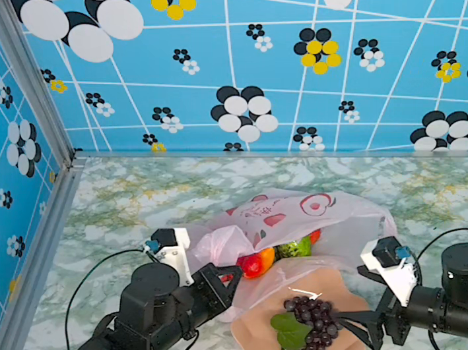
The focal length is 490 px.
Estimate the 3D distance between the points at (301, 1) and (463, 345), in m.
0.735
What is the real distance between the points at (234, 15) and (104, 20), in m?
0.265
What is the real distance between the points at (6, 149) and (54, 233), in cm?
21.3
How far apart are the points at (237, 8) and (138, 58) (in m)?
0.248
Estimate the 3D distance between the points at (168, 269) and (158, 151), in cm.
73.3
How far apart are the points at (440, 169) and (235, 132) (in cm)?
51.7
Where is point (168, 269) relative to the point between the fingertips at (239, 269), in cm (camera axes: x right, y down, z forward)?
-7.6, -2.4, -16.6
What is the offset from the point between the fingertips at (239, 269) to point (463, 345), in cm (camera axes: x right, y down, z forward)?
41.1, 16.6, 15.1
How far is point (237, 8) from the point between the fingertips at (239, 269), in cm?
53.7
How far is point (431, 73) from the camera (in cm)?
109.5
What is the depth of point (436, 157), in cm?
124.4
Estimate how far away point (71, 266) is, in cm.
102.9
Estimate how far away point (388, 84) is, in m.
1.118
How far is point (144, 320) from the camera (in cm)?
55.4
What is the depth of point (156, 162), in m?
1.219
